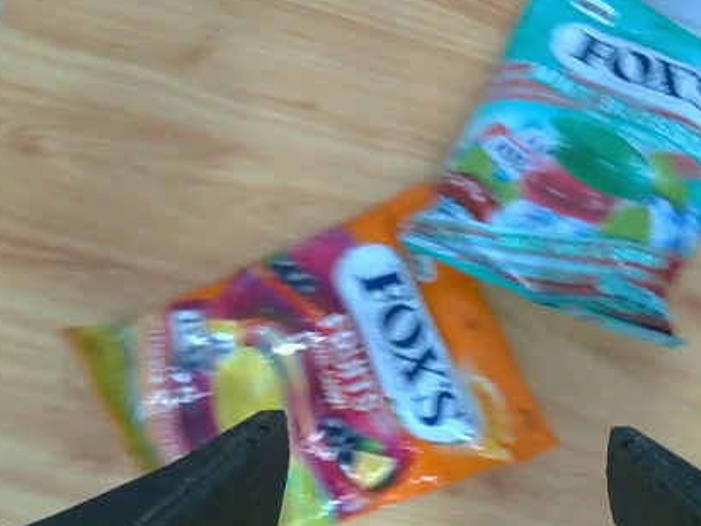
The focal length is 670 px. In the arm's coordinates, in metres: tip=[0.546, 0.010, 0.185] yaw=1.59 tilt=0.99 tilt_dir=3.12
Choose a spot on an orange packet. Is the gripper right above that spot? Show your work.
Orange packet: at (378, 346)
Where the gripper would land: (426, 428)
Error right in the image ≈ -0.021 m
Error up in the image ≈ 0.034 m
Image right, in the arm's axes = (cos(yaw), sin(yaw)) = (cos(1.59), sin(1.59)) = (-0.019, 1.000)
Image up, in the arm's axes = (-sin(yaw), cos(yaw)) = (-1.000, -0.019)
Move = error right × image right + error up × image up = -0.021 × (-0.019, 1.000) + 0.034 × (-1.000, -0.019) = (-0.034, -0.022) m
Goal = tip + move = (0.546, 0.010) + (-0.034, -0.022) = (0.512, -0.012) m
Length of the move = √((-0.034)² + (-0.022)²) = 0.040 m
Lined up (within 0.02 m)? 0.040 ≥ 0.02, so no
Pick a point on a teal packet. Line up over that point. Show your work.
Teal packet: at (609, 142)
Where the gripper would land: (426, 428)
Error right in the image ≈ 0.081 m
Error up in the image ≈ 0.130 m
Image right, in the arm's axes = (cos(yaw), sin(yaw)) = (cos(1.59), sin(1.59)) = (-0.019, 1.000)
Image up, in the arm's axes = (-sin(yaw), cos(yaw)) = (-1.000, -0.019)
Move = error right × image right + error up × image up = 0.081 × (-0.019, 1.000) + 0.130 × (-1.000, -0.019) = (-0.132, 0.079) m
Goal = tip + move = (0.546, 0.010) + (-0.132, 0.079) = (0.414, 0.089) m
Length of the move = √((-0.132)² + 0.079²) = 0.154 m
Lined up before moving (within 0.02 m)? 0.154 ≥ 0.02, so no
